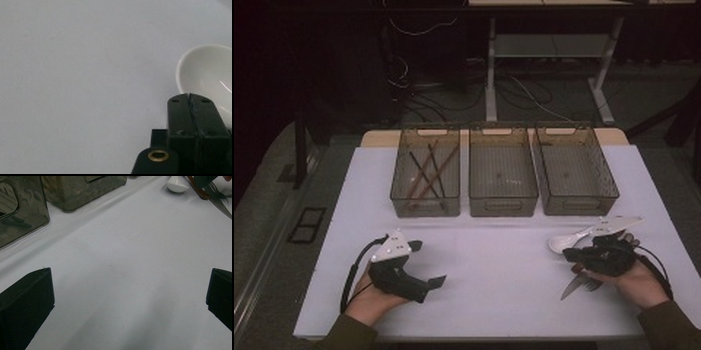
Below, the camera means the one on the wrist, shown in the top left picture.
Operator: Compare the depth of the tabletop at (31, 72) and the spot at (59, 148). Which is farther?
Robot: the tabletop at (31, 72)
Operator: Ranking the spot at (123, 48) and the spot at (26, 35) by distance from the camera, which comes out farther?
Robot: the spot at (26, 35)
Operator: Let me know the depth of the spot at (142, 20).
Robot: ~6.8 inches
